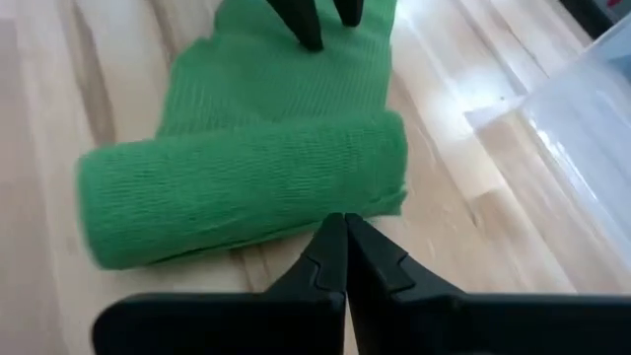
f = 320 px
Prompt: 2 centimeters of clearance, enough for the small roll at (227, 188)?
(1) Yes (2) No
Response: 2

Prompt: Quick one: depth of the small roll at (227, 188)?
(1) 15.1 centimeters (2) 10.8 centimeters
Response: 2

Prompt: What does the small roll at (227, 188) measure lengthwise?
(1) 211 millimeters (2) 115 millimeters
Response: 2

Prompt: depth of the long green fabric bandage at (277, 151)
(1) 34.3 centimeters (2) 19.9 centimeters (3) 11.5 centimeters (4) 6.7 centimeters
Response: 3

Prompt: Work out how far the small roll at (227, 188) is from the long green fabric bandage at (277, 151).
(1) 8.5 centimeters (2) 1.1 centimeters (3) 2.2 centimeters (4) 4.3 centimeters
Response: 3

